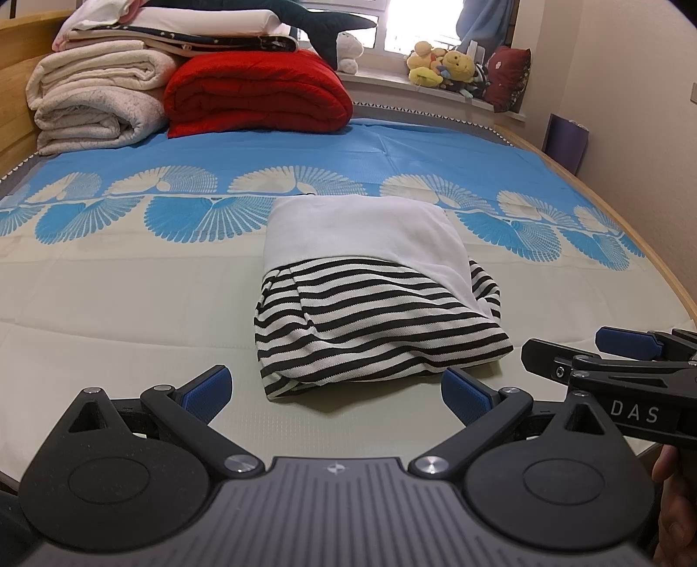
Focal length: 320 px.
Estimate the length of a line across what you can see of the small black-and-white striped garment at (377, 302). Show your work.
True size ≈ 12.4 cm
Opposite edges: (370, 258), (389, 379)
Apparent size = sqrt((389 - 370)^2 + (379 - 258)^2) = 122 px
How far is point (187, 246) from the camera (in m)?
0.448
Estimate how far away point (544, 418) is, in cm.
7.9
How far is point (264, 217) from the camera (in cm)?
52.3
